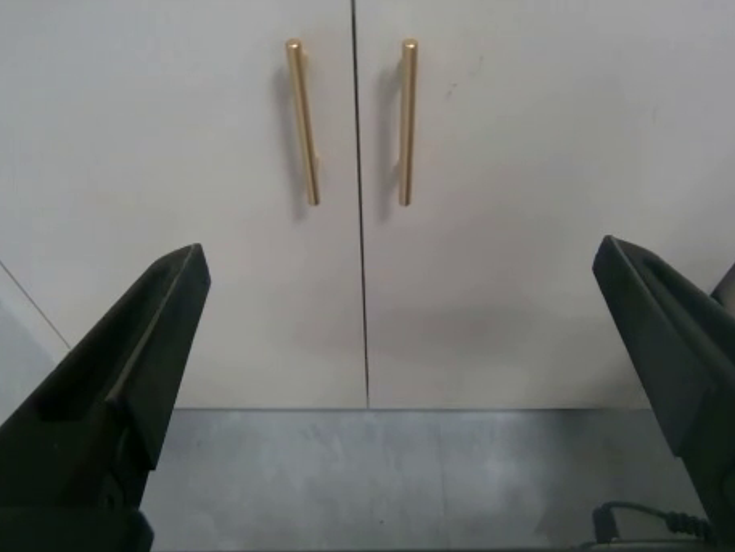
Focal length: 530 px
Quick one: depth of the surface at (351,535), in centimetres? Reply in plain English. In camera coordinates, the surface at (351,535) has a depth of 77.2 centimetres.
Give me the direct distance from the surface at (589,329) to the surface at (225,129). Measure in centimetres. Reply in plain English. Taking depth into account, the surface at (589,329) and the surface at (225,129) are 47.3 centimetres apart.
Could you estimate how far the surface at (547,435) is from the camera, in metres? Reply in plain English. The estimated depth of the surface at (547,435) from the camera is 0.850 metres.
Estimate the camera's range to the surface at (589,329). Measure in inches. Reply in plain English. From the lens, the surface at (589,329) is about 25.1 inches away.
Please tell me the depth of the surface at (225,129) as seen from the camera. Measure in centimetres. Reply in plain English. Looking through the camera, the surface at (225,129) is about 42.3 centimetres away.
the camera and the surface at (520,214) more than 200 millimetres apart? Yes
